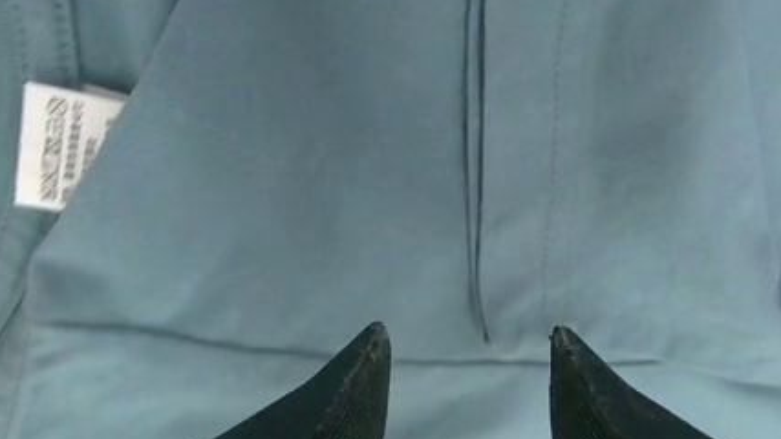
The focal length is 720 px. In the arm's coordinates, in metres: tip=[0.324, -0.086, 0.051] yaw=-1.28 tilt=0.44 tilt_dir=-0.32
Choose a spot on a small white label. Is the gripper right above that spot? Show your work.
Small white label: pixel (64, 121)
Going straight down, the gripper lands at: (430, 262)
Gap right in the picture ≈ -0.073 m
Gap up in the picture ≈ 0.045 m
Picture right, in the arm's axes = (cos(yaw), sin(yaw)) = (cos(-1.28), sin(-1.28)) = (0.287, -0.958)
Picture up, in the arm's axes = (-sin(yaw), cos(yaw)) = (0.958, 0.287)
Move = gap right * picture right + gap up * picture up = -0.073 * (0.287, -0.958) + 0.045 * (0.958, 0.287) = (0.022, 0.083) m
Goal = tip + move = (0.324, -0.086) + (0.022, 0.083) = (0.346, -0.003) m
Length of the move = sqrt(0.022^2 + 0.083^2) = 0.086 m
Lined up (within 0.02 m)? 0.086 >= 0.02, so no
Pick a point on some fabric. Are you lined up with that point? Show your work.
Fabric: pixel (674, 81)
Going straight down, the gripper lands at: (430, 262)
Gap right in the picture ≈ 0.059 m
Gap up in the picture ≈ 0.044 m
Picture right, in the arm's axes = (cos(yaw), sin(yaw)) = (cos(-1.28), sin(-1.28)) = (0.287, -0.958)
Picture up, in the arm's axes = (-sin(yaw), cos(yaw)) = (0.958, 0.287)
Move = gap right * picture right + gap up * picture up = 0.059 * (0.287, -0.958) + 0.044 * (0.958, 0.287) = (0.059, -0.044) m
Goal = tip + move = (0.324, -0.086) + (0.059, -0.044) = (0.383, -0.130) m
Length of the move = sqrt(0.059^2 + (-0.044)^2) = 0.074 m
Lined up (within 0.02 m)? 0.074 >= 0.02, so no
